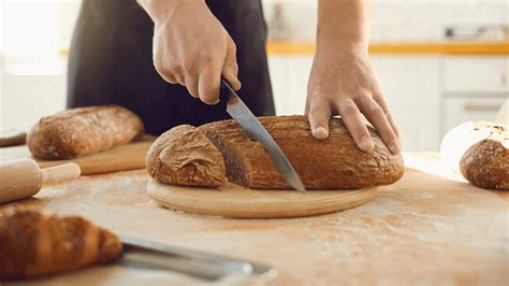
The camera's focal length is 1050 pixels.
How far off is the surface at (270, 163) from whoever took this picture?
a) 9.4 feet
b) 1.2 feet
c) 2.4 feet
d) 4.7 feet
d
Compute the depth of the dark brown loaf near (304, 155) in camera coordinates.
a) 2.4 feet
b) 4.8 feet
b
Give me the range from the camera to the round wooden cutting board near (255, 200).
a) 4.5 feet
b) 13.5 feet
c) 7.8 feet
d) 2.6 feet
a
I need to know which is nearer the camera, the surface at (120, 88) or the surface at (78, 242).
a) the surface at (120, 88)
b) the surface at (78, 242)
b
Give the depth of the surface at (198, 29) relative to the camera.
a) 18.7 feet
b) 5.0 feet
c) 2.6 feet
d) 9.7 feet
b
